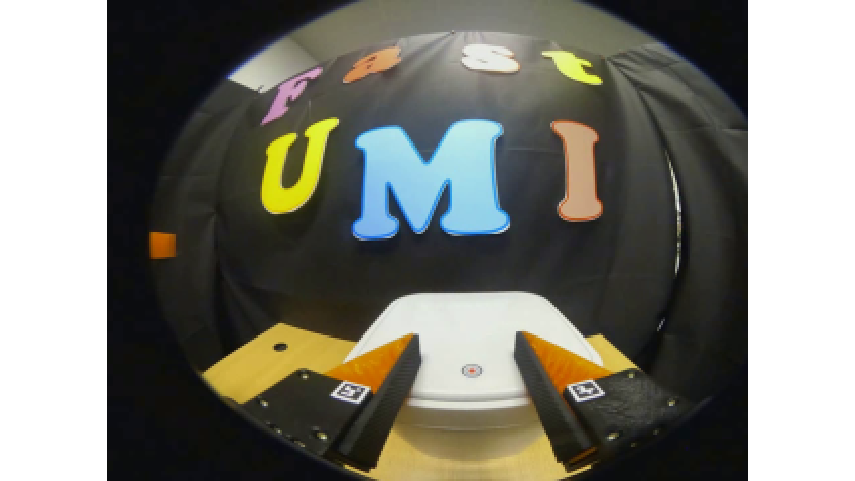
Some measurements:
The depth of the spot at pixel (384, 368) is 97mm.
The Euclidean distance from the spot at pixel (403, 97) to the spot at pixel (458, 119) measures 184mm.
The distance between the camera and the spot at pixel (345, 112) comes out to 477mm.
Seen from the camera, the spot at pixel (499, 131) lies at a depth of 408mm.
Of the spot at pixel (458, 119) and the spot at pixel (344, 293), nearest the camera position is the spot at pixel (458, 119).
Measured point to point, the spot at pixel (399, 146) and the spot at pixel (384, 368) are 475mm apart.
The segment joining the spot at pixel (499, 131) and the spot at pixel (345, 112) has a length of 435mm.
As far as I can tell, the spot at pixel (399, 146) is 444mm from the camera.
